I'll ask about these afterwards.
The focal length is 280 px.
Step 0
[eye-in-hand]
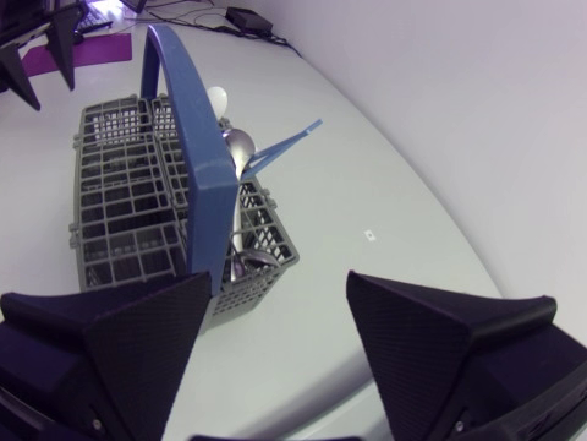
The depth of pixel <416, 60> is 52.9 cm.
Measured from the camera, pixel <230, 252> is 18.0 cm away.
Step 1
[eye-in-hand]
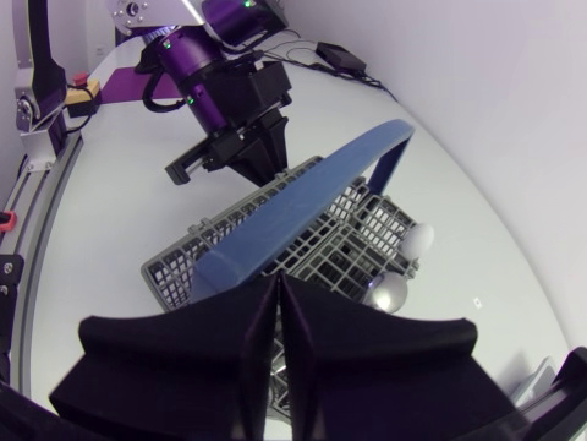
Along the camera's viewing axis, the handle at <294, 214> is 10.1 cm out.
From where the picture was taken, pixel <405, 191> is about 50.4 cm away.
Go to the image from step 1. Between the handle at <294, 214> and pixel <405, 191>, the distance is 46.0 cm.
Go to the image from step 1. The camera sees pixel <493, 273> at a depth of 41.6 cm.
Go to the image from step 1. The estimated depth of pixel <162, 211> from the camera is 34.7 cm.
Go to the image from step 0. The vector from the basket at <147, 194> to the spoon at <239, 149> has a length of 7.9 cm.
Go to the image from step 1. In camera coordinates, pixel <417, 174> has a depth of 55.9 cm.
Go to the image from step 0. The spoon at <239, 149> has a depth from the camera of 21.0 cm.
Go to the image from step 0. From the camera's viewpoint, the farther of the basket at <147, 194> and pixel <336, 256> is pixel <336, 256>.
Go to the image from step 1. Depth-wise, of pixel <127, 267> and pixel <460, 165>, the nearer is pixel <127, 267>.
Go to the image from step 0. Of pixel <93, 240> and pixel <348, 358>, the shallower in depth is pixel <93, 240>.
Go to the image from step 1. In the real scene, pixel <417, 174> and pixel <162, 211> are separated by 50.4 cm, point to point.
